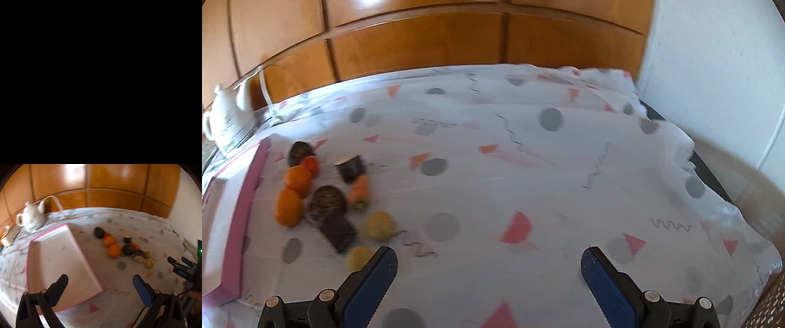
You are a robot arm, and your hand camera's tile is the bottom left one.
proximity winner point (142, 268) vs the desk at (126, 223): point (142, 268)
farther object (the small dark cup at (127, 238) | point (146, 300)): the small dark cup at (127, 238)
closer one (the small red fruit at (107, 235), point (145, 220)): the small red fruit at (107, 235)
